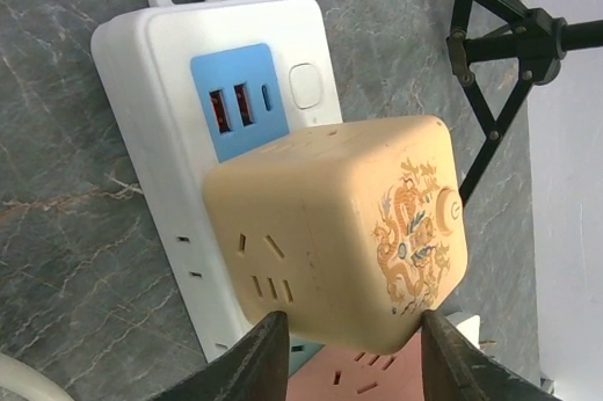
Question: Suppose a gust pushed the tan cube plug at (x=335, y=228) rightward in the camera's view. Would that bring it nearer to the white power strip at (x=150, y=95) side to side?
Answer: no

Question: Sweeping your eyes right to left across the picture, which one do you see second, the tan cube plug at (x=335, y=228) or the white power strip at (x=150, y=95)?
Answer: the white power strip

